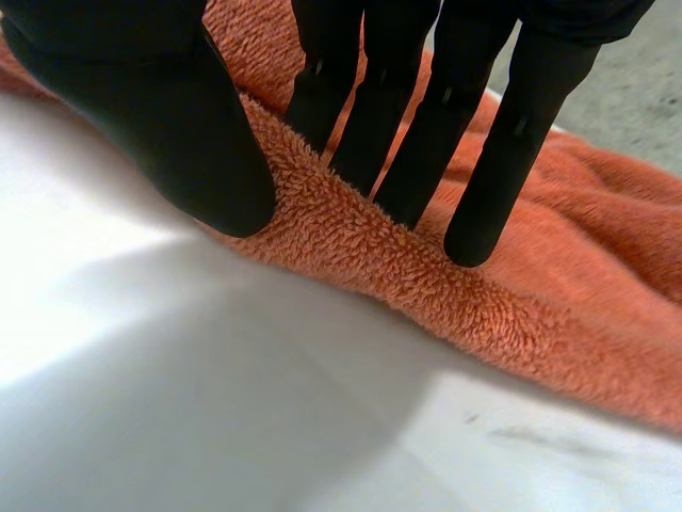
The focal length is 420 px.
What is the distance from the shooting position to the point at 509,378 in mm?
123

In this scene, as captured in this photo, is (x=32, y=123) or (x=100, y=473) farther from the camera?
(x=32, y=123)

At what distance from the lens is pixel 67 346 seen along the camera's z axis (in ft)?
0.30

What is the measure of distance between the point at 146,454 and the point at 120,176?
0.08 metres

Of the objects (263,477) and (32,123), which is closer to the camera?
(263,477)

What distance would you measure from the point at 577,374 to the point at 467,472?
49mm

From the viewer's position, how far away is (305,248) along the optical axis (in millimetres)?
115

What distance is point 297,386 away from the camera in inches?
4.00

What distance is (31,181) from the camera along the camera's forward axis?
115mm

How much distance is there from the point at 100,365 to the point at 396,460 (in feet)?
0.23

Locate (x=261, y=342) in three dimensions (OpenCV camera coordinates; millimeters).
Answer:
(-19, 23, 106)

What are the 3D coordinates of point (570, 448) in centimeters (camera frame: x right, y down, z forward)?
(6.4, 5.4, 11.4)

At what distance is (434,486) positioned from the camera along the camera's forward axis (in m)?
0.10

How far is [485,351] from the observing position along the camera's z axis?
4.78 inches

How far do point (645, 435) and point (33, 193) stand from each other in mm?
189

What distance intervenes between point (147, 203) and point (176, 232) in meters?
0.01

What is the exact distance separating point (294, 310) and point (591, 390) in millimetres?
92

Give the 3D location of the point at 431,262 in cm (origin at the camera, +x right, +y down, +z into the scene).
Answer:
(2.7, 0.3, 12.1)

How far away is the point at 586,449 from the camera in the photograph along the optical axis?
11.5cm

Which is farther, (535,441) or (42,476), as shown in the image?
(535,441)

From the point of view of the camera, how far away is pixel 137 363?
93 mm
